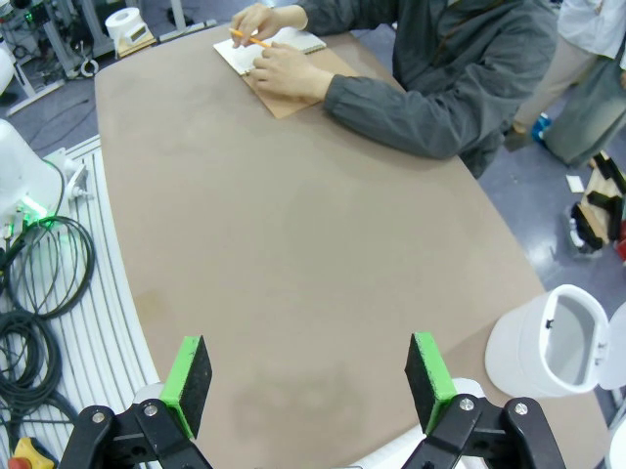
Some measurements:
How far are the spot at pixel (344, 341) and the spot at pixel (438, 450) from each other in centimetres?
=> 39.7 cm
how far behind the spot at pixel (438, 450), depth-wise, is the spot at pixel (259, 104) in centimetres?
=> 54.6 cm
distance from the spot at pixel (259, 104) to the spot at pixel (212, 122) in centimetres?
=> 9.4 cm
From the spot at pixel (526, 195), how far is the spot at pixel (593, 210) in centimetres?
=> 53.5 cm
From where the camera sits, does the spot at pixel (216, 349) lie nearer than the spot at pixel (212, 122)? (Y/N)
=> Y
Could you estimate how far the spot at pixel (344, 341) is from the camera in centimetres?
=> 46.3 cm
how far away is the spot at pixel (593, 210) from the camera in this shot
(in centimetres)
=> 165.8 cm
